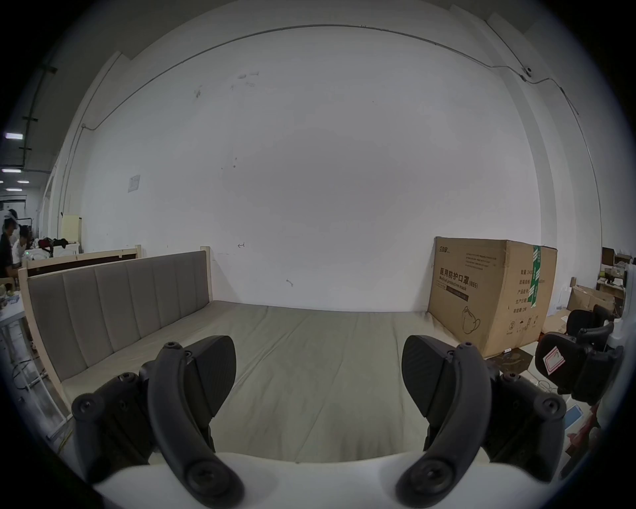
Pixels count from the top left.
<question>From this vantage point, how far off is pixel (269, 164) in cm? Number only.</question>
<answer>111.6</answer>
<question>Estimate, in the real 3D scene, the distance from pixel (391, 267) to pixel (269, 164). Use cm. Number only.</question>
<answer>102.7</answer>
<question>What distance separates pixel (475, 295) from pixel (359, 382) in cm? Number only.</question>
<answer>63.9</answer>
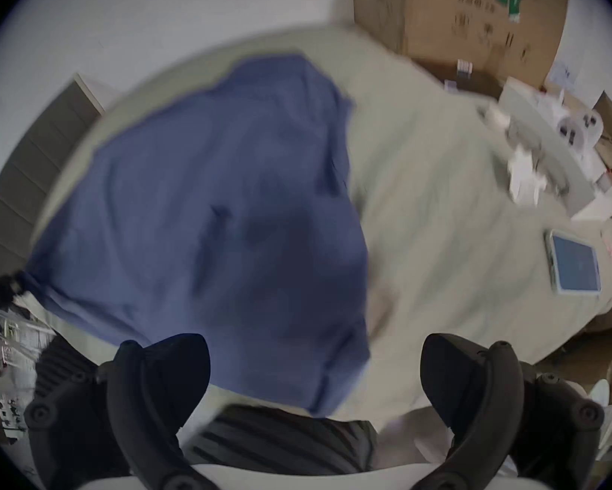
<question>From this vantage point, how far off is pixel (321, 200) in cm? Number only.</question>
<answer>18.6</answer>
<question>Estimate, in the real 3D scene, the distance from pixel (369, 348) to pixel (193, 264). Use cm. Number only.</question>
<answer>16.7</answer>
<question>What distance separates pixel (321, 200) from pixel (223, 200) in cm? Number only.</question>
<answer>10.1</answer>
